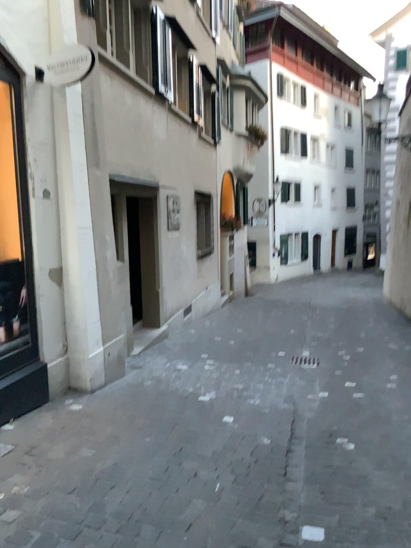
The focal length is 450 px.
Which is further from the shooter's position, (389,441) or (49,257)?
(49,257)

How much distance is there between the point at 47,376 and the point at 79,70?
2.45m

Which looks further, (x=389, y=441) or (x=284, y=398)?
(x=284, y=398)

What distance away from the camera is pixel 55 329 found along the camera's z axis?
3.94 metres

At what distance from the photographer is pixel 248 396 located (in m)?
4.19

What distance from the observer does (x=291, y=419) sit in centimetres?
362

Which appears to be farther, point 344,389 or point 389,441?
point 344,389

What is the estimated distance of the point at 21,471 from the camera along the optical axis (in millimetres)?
2574

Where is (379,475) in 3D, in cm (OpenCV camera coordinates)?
(103, 123, 269)

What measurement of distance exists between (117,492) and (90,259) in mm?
2203

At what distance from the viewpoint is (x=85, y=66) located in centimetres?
341

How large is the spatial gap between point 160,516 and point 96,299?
2.31 m

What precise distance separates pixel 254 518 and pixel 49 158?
3119mm

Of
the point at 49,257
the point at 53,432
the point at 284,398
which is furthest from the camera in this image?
the point at 284,398

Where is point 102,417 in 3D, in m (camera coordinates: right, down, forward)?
(-0.78, 1.15, 3.48)

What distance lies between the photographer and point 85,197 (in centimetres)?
404

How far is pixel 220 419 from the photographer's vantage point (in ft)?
11.7

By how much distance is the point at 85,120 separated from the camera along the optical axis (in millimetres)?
4078

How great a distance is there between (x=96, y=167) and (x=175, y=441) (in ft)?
8.44

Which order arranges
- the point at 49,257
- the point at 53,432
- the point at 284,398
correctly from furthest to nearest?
the point at 284,398 > the point at 49,257 > the point at 53,432

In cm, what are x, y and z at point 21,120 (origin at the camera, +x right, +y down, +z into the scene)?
(-142, -115, 351)

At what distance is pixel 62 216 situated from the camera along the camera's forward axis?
394 centimetres

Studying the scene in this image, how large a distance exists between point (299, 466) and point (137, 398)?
1666 millimetres
